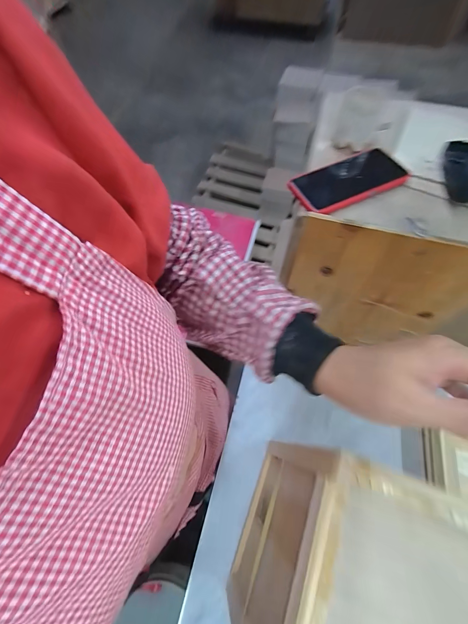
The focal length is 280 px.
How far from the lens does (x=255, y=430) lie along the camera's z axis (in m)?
0.585

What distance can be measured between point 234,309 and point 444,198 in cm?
35.7

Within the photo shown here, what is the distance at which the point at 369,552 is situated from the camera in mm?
224

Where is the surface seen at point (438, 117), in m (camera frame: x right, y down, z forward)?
(0.349, -0.332, 0.484)

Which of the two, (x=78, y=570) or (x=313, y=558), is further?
(x=313, y=558)

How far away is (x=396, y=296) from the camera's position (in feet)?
1.539

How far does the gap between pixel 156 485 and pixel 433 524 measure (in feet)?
0.737

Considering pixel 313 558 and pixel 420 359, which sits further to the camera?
pixel 313 558

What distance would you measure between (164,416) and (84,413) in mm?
52

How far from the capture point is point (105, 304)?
0.153m

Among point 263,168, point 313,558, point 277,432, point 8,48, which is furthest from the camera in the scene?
point 263,168

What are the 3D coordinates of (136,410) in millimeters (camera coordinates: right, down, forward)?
(-54, 54, 156)

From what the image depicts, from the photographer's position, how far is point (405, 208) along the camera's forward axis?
15.50 inches

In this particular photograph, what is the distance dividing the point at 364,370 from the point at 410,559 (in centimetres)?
16.4

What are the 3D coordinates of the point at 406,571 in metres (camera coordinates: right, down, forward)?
(0.134, 0.202, 0.221)

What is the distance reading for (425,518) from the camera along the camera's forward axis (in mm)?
229

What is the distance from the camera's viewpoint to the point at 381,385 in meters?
0.187

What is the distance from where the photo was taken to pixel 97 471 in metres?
0.141

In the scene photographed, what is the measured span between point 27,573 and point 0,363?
3.77 inches

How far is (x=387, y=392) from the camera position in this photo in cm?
18.5

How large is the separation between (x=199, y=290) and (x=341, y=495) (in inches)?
8.50

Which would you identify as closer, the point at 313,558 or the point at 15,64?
the point at 15,64

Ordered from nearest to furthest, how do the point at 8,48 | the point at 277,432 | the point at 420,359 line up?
the point at 8,48, the point at 420,359, the point at 277,432
